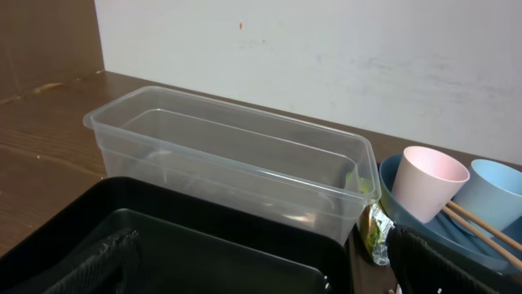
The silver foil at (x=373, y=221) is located 8.3 inches from the end effector's fingertips.
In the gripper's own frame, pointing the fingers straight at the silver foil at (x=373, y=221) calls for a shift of 4.4 inches to the right and 4.4 inches down.
